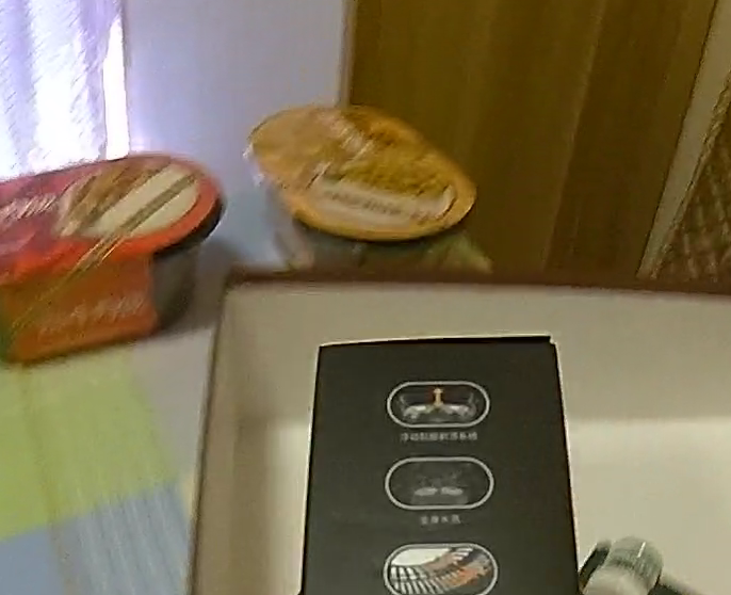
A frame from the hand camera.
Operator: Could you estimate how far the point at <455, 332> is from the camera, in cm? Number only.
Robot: 43.4
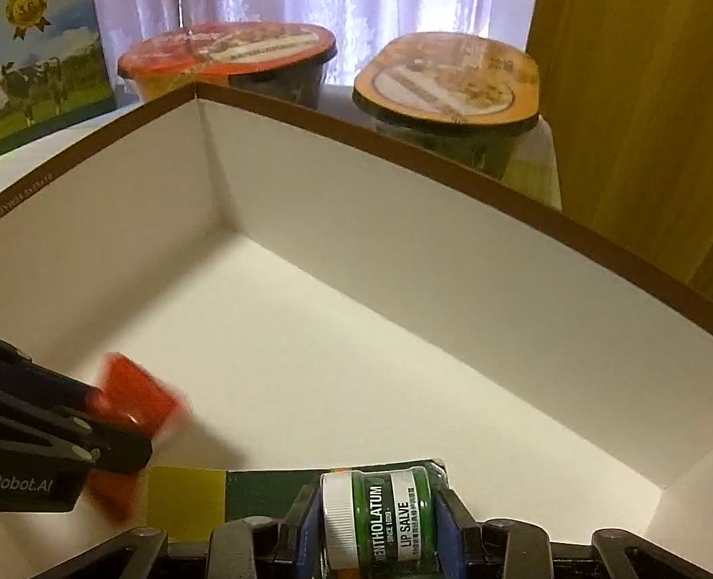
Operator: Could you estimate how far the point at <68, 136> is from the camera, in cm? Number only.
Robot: 48.7
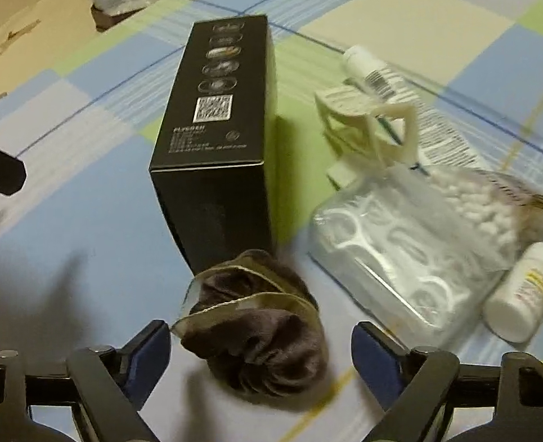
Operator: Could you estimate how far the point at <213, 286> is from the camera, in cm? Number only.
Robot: 14.7
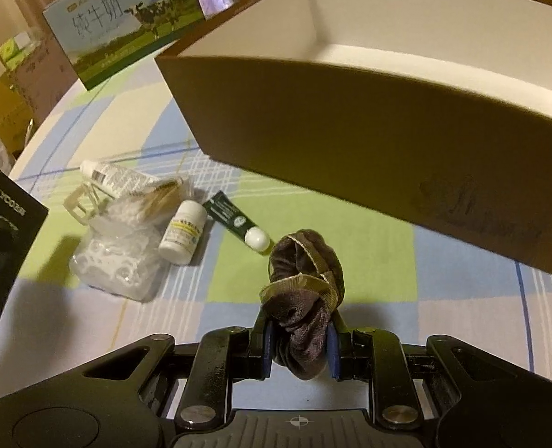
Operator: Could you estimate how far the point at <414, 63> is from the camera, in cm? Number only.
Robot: 34.4
